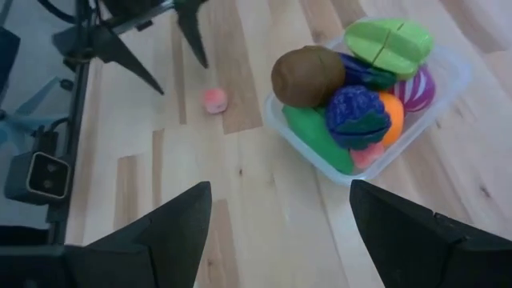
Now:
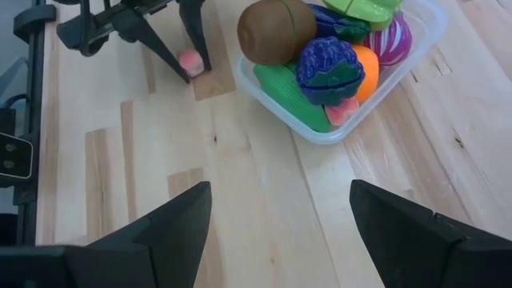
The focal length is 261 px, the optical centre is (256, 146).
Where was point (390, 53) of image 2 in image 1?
[414, 100]
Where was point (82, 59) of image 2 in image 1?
[119, 87]
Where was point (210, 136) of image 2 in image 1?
[235, 169]
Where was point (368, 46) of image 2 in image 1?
[393, 93]
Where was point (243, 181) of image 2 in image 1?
[266, 215]
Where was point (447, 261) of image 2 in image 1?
on the gripper
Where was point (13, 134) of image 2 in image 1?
[53, 155]
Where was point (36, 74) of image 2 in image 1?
[79, 100]
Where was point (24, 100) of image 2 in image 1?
[66, 123]
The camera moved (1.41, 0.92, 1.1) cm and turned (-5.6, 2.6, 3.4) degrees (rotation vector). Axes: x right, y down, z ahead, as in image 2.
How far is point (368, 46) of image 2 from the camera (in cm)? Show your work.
In image 1: (393, 93)
Lens distortion: small
Without the rotation = (393, 93) rotated by (5.6, -2.6, -3.4) degrees = (377, 60)
Disparity in y = 60 - 46 = 14 px
Pixels from centre = 60 - 146 = -86 px
Depth = (focal length * move down - pixels from centre * move ahead) / disparity = (261 * 0.92 - (-86) * 1.1) / 14 = (240.12 - (-94.6)) / 14 = 334.72 / 14 = 23.9 cm
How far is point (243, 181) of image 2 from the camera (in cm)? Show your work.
In image 1: (266, 215)
Lens distortion: small
Without the rotation = (266, 215) rotated by (5.6, -2.6, -3.4) degrees = (257, 188)
Disparity in x = 257 - 243 = 14 px
Pixels from centre = 257 - 256 = 1 px
Depth = (focal length * move right - pixels from centre * move ahead) / disparity = (261 * 1.41 - 1 * 1.1) / 14 = (368.01 - 1.1) / 14 = 366.91 / 14 = 26.2 cm
